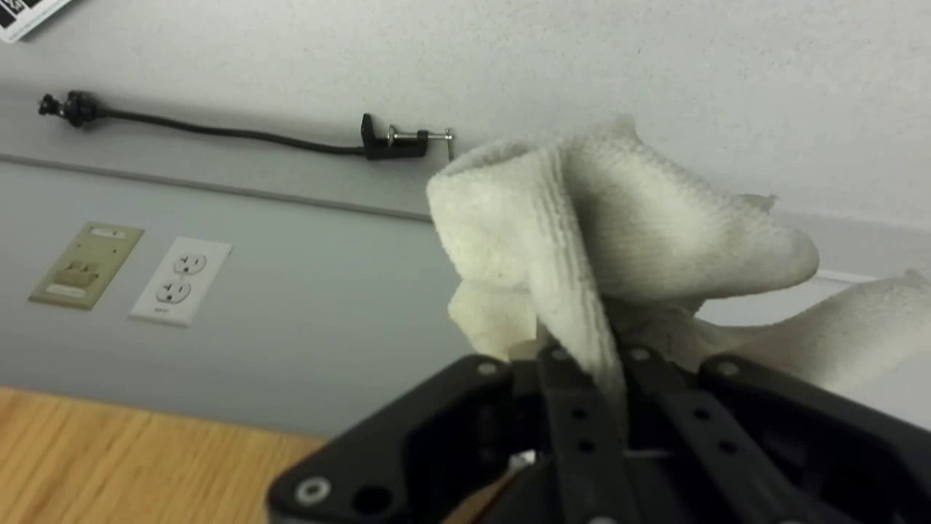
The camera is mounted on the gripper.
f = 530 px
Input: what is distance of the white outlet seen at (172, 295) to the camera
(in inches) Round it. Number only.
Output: 24
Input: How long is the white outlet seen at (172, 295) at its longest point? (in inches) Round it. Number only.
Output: 4
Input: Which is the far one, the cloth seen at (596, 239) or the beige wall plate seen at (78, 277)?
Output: beige wall plate
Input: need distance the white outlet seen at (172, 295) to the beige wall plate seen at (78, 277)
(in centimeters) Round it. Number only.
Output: 11
